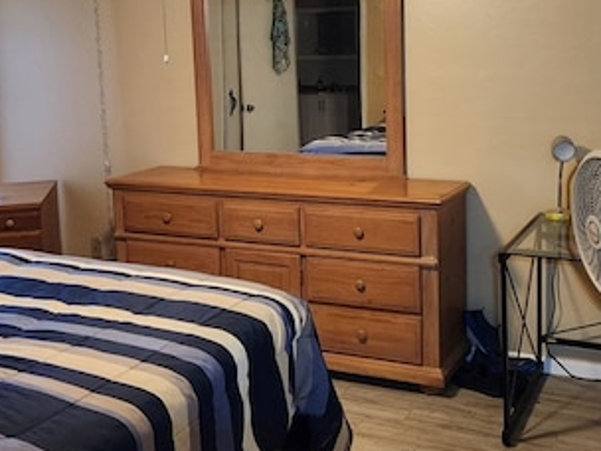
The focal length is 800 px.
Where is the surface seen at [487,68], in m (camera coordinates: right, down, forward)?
(0.82, -0.69, 3.40)

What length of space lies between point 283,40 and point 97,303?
1.85 meters

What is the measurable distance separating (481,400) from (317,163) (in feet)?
4.26

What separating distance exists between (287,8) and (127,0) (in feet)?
3.26

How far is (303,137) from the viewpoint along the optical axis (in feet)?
12.5

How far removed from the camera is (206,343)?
209 centimetres

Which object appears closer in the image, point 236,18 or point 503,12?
point 503,12

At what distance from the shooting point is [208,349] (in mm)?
2062

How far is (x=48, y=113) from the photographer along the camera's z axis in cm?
460

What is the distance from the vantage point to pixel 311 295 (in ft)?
11.6

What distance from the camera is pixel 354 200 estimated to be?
10.9ft

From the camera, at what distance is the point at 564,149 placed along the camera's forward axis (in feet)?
10.4

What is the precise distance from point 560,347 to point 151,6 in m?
2.63

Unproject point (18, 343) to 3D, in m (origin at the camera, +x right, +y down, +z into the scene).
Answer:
(-0.71, 0.29, 2.12)

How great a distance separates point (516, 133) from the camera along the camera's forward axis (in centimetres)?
340

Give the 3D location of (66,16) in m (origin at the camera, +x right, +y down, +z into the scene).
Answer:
(-1.29, -1.15, 4.40)

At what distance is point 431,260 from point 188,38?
5.84ft

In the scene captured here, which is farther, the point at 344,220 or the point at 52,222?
the point at 52,222

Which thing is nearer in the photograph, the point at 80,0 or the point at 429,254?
the point at 429,254

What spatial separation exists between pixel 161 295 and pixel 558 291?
6.12ft

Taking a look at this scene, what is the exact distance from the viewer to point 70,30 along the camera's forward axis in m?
4.41
